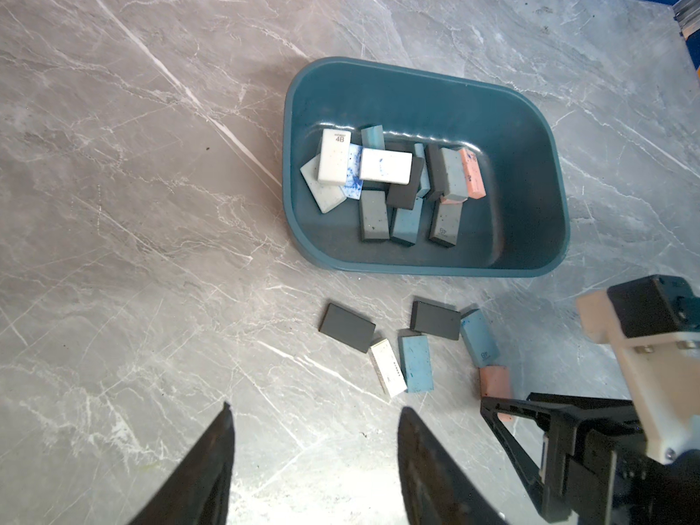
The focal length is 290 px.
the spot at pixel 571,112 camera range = 16.0 inches
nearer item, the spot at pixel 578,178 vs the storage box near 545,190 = the storage box near 545,190
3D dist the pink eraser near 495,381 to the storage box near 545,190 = 6.6 inches
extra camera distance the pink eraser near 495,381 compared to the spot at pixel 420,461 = 8.2 inches
